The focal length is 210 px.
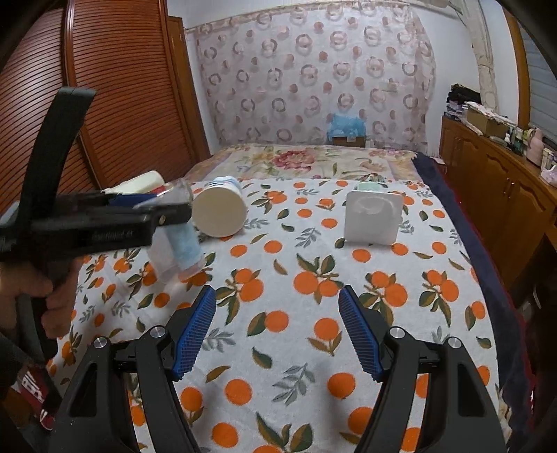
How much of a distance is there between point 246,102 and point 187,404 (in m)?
2.319

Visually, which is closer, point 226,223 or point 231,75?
point 226,223

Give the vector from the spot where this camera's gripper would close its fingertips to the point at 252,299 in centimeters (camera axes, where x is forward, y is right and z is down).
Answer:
(6.8, -2.4, 2.5)

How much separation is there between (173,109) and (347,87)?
4.936 feet

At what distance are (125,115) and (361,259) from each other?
118.5 cm

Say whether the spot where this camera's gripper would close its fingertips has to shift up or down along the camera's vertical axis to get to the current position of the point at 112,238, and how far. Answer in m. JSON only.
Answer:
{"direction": "up", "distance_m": 0.034}

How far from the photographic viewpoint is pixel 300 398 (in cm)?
12.1

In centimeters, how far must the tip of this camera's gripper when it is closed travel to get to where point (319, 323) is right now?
6.5

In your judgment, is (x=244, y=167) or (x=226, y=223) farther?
(x=244, y=167)

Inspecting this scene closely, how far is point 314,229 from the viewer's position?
0.870ft

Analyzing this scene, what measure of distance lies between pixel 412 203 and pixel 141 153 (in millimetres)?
1190

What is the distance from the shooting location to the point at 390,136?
1683 mm

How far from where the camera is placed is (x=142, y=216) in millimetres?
113

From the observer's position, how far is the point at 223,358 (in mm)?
153

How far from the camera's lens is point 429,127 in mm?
1499

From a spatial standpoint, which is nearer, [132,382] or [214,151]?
[132,382]

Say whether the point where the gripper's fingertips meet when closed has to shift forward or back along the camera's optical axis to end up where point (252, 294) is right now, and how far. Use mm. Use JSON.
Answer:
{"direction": "forward", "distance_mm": 73}

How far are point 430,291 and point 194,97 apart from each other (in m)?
2.421

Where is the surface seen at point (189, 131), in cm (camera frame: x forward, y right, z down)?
(126.4, -60.1, -71.0)

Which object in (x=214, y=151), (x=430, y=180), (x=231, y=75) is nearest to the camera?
(x=430, y=180)

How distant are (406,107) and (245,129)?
1.653 metres

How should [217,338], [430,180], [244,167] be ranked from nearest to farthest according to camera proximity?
1. [217,338]
2. [430,180]
3. [244,167]

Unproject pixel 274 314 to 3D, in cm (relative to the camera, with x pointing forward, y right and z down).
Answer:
(18.2, -0.2, 7.1)

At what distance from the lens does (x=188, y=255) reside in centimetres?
18.1

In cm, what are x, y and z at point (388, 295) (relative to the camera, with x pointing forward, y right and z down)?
(17.7, 10.4, 5.7)

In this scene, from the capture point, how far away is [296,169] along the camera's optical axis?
3.613 ft

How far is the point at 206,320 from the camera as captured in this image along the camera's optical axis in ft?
0.314
